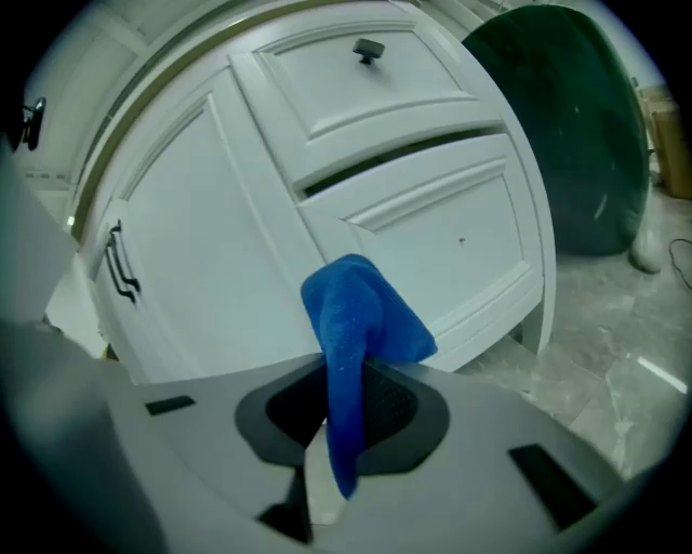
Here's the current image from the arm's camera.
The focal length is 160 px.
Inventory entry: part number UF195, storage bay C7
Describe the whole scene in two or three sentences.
A grey gripper holds a blue cloth in front of white cabinetry with dark handles, seen through a wide-angle lens. A large, dark green rounded object stands to the right on a shiny, pale grey floor, with something brown and box-like near the right edge.
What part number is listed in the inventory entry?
The part number listed is UF195.
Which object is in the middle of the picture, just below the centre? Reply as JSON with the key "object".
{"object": "blue cloth"}
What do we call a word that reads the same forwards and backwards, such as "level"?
A word that reads the same in both directions is called a palindrome.
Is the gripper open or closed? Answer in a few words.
Closed, pinching a cloth.
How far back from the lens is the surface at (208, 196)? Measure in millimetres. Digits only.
131
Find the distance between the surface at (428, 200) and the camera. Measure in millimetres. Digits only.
136
